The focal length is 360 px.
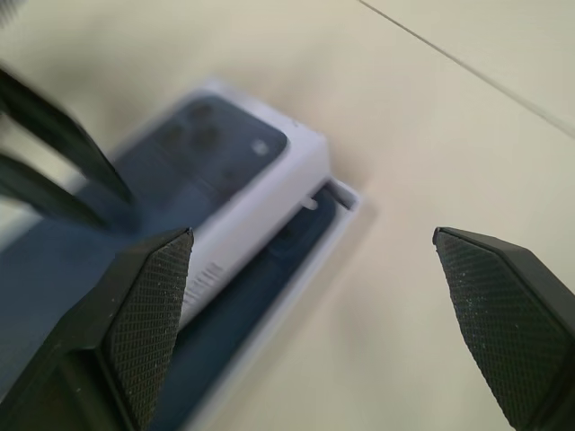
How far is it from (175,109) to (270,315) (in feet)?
0.366

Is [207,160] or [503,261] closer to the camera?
[503,261]

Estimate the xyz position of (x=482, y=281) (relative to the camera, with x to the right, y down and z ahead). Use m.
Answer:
(0.044, 0.015, 0.079)

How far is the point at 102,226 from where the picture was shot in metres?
0.145

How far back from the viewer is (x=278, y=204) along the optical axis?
0.159 metres

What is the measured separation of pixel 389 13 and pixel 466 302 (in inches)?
9.20

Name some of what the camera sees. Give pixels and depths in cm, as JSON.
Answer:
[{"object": "dark navy phone", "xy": [297, 238], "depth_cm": 16.9}, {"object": "white box", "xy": [349, 196], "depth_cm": 18.6}]

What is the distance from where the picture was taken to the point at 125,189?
0.478ft

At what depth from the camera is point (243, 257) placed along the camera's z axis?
156 millimetres

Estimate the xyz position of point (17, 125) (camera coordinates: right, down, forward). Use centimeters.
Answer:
(-10.7, -3.6, 14.1)

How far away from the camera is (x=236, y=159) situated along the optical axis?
159mm

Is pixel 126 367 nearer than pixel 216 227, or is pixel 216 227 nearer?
pixel 126 367

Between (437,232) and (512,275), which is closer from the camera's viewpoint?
(512,275)

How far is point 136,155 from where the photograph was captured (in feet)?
0.537

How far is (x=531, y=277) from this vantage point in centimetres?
6.7

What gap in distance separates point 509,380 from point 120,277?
0.258ft

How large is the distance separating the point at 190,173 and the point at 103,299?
0.330ft

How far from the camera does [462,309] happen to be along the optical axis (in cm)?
8.7
